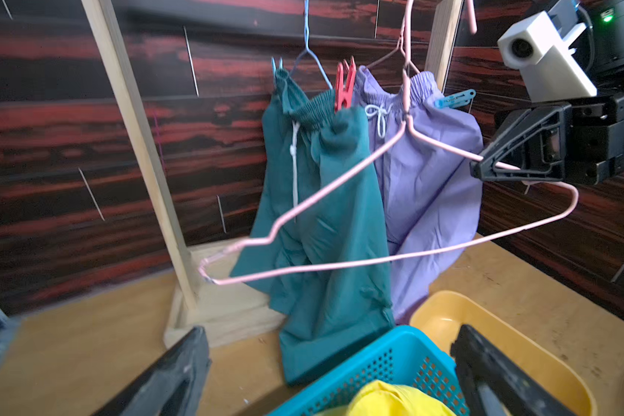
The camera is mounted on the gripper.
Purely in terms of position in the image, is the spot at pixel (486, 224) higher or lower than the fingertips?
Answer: Higher
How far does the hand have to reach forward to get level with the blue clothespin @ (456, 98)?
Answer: Around 0.321 meters
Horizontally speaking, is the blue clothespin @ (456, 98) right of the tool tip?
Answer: Yes
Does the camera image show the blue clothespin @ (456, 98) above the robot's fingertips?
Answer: Yes
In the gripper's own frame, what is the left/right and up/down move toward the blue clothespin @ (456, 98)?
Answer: 0.187 meters right and 0.043 meters up
